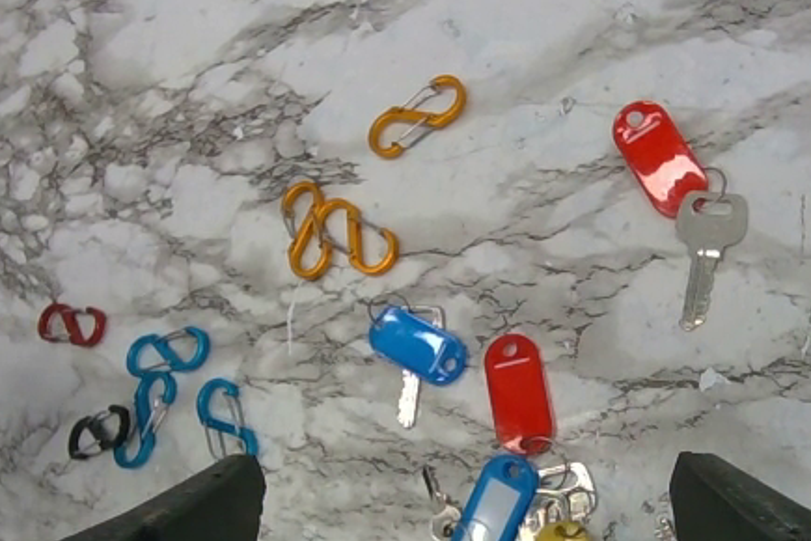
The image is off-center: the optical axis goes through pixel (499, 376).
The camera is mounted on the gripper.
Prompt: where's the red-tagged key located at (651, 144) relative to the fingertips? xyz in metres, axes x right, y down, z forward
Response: [0.064, -0.106, 0.129]

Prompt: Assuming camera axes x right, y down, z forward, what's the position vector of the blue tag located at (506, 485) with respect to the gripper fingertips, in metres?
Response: [0.009, 0.023, 0.126]

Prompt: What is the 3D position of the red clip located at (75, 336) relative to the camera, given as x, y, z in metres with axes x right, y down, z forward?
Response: [-0.234, -0.022, 0.402]

